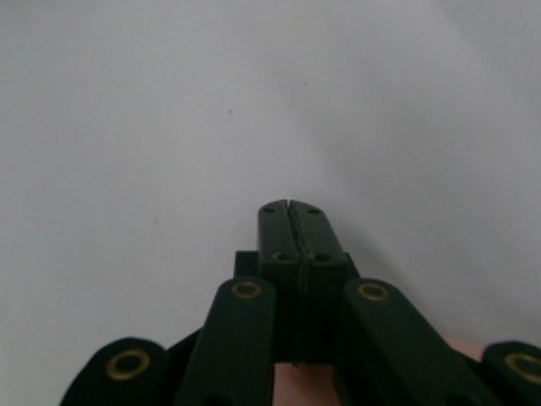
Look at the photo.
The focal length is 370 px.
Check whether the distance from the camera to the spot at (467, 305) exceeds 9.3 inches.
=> no
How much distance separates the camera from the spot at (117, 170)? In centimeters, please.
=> 13.6 centimeters
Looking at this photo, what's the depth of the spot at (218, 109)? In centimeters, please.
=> 13.8 centimeters
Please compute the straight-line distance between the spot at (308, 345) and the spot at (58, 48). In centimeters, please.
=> 15.9 centimeters
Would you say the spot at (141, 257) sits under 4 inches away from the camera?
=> no
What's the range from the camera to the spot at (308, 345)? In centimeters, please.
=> 7.6 centimeters
